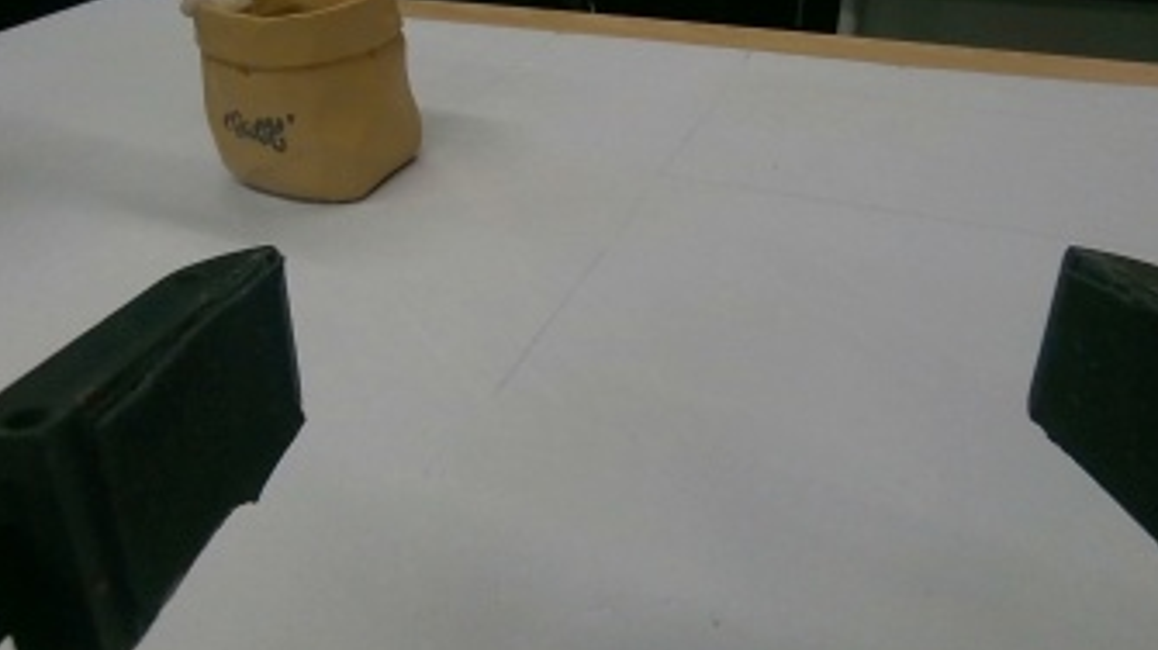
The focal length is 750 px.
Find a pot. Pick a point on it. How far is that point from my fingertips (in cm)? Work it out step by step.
Where the fingertips would meet: pixel (658, 295), depth ~ 11.2 cm
Pot: pixel (305, 84), depth ~ 27.2 cm
Forward = object depth - fingertip depth = 27.2 - 11.2 = 16.0 cm
Right of the fingertips ~ -11.5 cm
Down from the fingertips ~ -6.7 cm
Distance = sqrt(forward**2 + right**2 + down**2) = sqrt(16.0**2 + (-11.5)**2 + (-6.7)**2) = 20.8 cm
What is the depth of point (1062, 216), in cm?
27.1
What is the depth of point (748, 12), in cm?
175.3
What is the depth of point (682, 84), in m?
0.39
